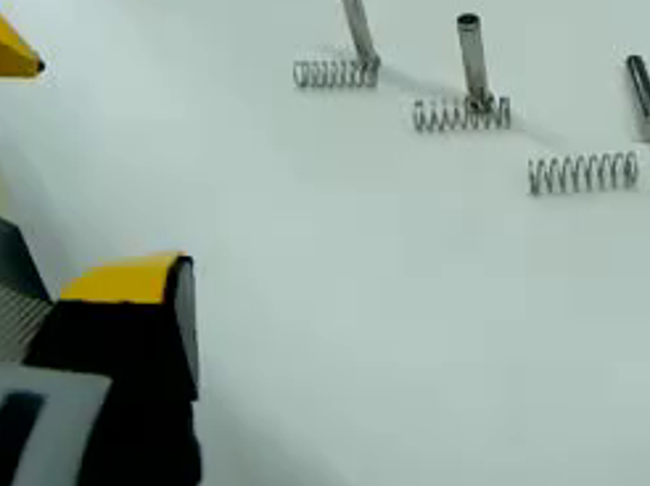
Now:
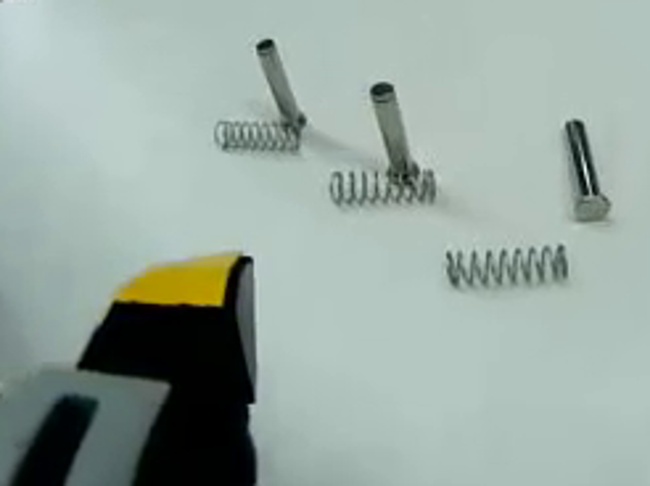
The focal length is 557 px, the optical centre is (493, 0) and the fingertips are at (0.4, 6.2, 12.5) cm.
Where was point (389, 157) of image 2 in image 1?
[468, 86]
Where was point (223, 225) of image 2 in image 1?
[298, 158]
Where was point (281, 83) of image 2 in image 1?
[361, 25]
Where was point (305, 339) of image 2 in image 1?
[392, 251]
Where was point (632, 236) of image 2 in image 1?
out of view
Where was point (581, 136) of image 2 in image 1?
[640, 69]
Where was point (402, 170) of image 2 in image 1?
[480, 98]
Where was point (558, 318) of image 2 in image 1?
[631, 222]
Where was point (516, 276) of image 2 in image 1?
[592, 181]
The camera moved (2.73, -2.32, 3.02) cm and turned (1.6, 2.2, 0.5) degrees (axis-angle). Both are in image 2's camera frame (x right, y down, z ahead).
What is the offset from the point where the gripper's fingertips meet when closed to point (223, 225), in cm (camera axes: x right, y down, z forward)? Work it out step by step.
In image 1: (298, 158)
Lens distortion: too large to triangulate
Depth by eye: about 24.4 cm
Right of the camera: about -13.8 cm
Down from the camera: about 11.5 cm
From the fingertips = (right, down, depth) - fingertips = (-13.8, 11.5, 24.4) - (0.4, 6.2, 12.5) = (-14.2, 5.3, 11.9) cm
Between the fingers? no
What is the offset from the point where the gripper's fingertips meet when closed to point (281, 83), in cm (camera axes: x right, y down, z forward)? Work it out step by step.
In image 1: (361, 25)
Lens distortion: too large to triangulate
Depth by eye: about 28.8 cm
Right of the camera: about -11.6 cm
Down from the camera: about 4.5 cm
From the fingertips = (right, down, depth) - fingertips = (-11.6, 4.5, 28.8) - (0.4, 6.2, 12.5) = (-12.0, -1.7, 16.3) cm
Between the fingers? no
